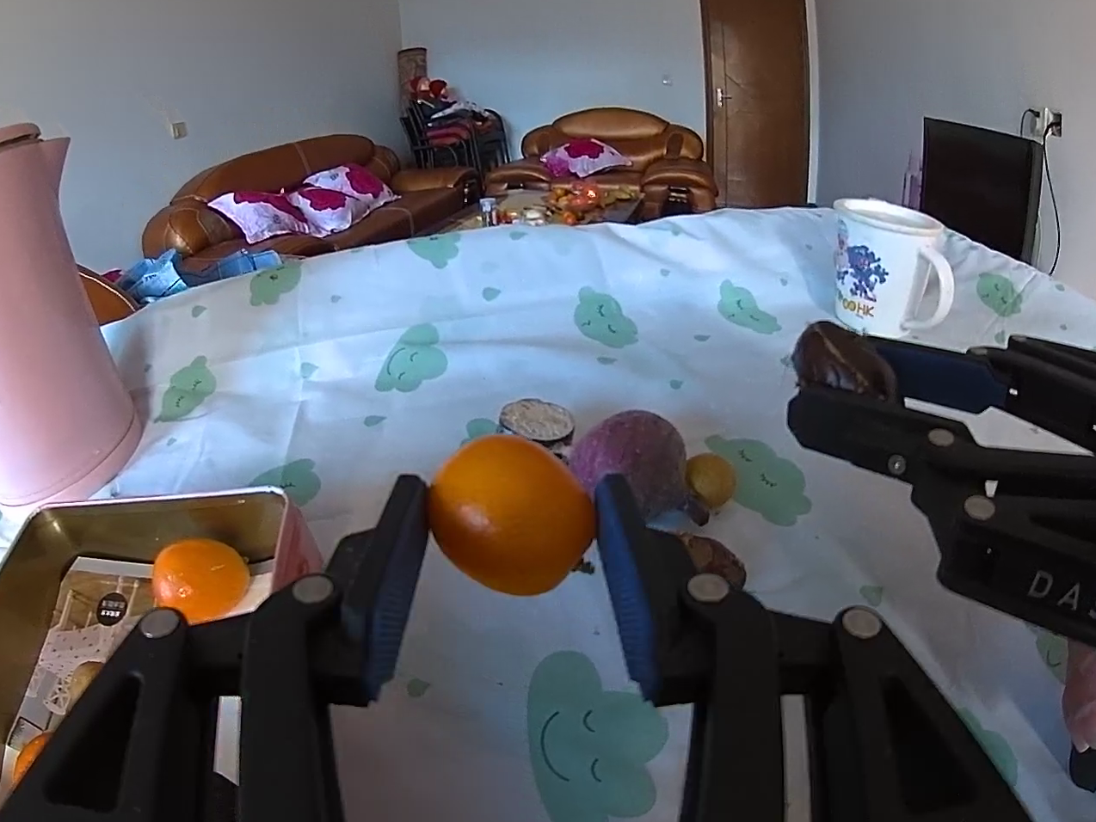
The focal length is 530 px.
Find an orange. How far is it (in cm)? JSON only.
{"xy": [508, 511], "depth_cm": 10.6}
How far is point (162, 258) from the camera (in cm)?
118.1
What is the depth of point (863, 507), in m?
0.200
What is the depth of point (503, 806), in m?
0.112
